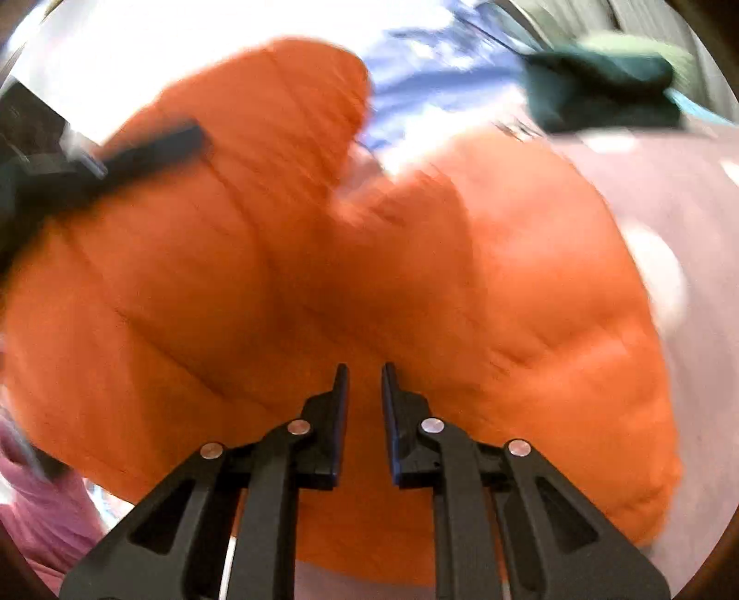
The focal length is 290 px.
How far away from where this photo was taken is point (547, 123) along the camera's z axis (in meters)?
0.25

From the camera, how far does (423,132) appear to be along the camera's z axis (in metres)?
0.72

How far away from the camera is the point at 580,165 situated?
210mm

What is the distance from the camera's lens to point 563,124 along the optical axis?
0.23m

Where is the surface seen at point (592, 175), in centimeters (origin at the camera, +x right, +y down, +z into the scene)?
(22.5, -12.6, 19.2)

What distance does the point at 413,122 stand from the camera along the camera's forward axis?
87.3 centimetres

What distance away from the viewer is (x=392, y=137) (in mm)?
915

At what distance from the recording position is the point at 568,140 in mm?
238

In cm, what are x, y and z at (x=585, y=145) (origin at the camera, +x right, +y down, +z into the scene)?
(25.9, -18.6, 21.9)

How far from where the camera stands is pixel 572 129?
22.2 centimetres

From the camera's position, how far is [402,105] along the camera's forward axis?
0.87 m

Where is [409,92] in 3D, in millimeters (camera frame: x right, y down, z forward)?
(160, -782, 833)
